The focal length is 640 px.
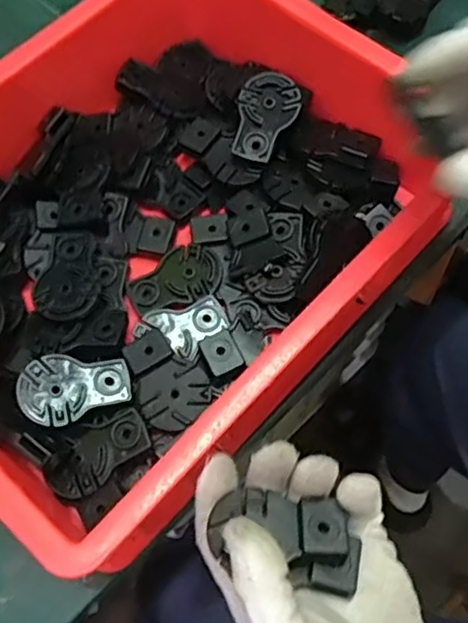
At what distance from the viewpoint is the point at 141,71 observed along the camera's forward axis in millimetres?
468

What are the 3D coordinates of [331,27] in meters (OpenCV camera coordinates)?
(0.062, -0.180, 0.417)

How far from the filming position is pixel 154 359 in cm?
38.1

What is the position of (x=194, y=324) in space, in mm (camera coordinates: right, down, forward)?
(-25, 8, 404)

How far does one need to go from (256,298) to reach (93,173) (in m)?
0.139

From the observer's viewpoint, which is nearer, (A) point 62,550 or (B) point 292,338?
(A) point 62,550

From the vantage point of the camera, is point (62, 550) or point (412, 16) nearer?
point (62, 550)

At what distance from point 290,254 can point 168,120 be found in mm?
137

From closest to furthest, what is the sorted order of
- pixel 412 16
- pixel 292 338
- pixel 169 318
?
1. pixel 292 338
2. pixel 169 318
3. pixel 412 16

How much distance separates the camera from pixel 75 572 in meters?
0.281

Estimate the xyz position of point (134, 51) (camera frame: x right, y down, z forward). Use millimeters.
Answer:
(-73, -189, 479)

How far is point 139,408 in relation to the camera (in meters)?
0.371

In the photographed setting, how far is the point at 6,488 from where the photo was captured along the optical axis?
0.967ft

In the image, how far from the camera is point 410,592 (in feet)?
0.951

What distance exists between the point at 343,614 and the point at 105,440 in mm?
162

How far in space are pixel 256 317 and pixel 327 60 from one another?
17.4 cm

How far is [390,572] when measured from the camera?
29.5cm

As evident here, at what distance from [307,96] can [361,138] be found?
52 mm

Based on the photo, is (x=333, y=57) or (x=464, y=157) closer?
(x=464, y=157)

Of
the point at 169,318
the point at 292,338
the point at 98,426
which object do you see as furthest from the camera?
the point at 169,318

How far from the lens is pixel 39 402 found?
0.360 meters

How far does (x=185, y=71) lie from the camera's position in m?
0.483

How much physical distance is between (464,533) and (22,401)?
2.711ft
